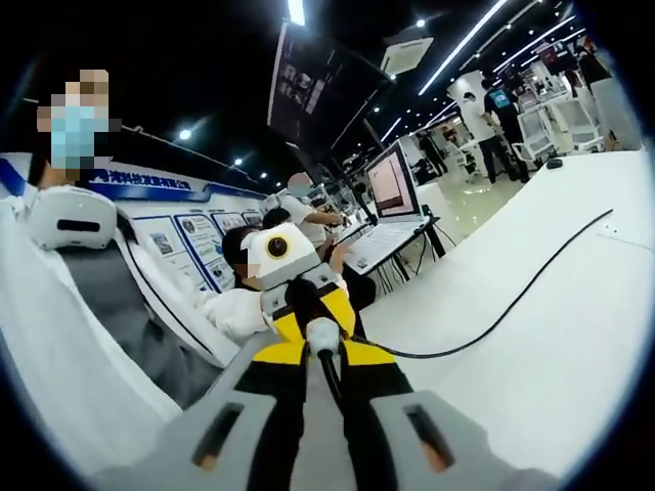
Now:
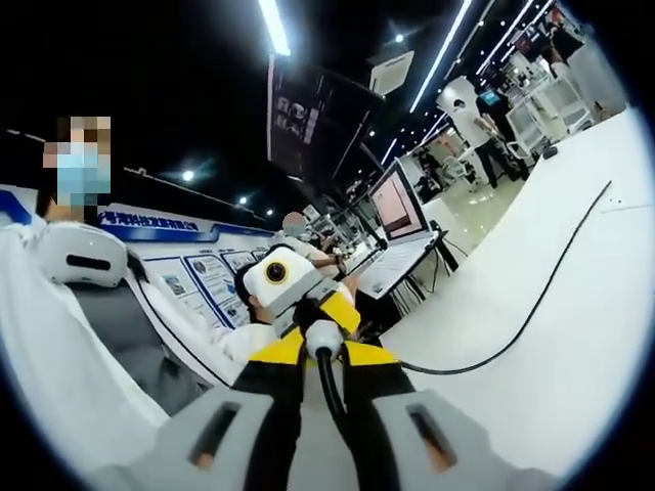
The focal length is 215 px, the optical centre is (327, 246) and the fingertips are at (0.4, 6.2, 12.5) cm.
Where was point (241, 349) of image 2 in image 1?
[224, 315]
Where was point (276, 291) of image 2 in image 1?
[273, 265]
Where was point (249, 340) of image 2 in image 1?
[233, 306]
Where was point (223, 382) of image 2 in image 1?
[205, 347]
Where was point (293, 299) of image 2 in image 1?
[287, 276]
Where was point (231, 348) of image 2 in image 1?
[215, 314]
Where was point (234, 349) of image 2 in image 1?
[218, 315]
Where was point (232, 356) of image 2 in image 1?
[215, 322]
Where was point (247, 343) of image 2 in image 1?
[230, 309]
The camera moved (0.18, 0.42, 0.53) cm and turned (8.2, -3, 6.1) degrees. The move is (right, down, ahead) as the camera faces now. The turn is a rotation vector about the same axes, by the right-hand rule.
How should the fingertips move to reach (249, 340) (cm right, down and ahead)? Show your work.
Same point in image 1: (233, 306)
Lens distortion: too large to triangulate
Depth ≈ 30.6 cm
Right of the camera ≈ -12.5 cm
Down from the camera ≈ 15.0 cm
Offset = (right, down, depth) − fingertips = (-12.5, 15.0, 30.6) − (0.4, 6.2, 12.5) = (-12.9, 8.8, 18.1) cm
Would closing now pinch that exact spot? no
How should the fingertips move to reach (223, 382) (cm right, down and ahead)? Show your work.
Same point in image 1: (205, 347)
Lens distortion: too large to triangulate
Depth ≈ 23.3 cm
Right of the camera ≈ -14.6 cm
Down from the camera ≈ 19.1 cm
Offset = (right, down, depth) − fingertips = (-14.6, 19.1, 23.3) − (0.4, 6.2, 12.5) = (-15.0, 12.9, 10.8) cm
Would closing now pinch that exact spot? no
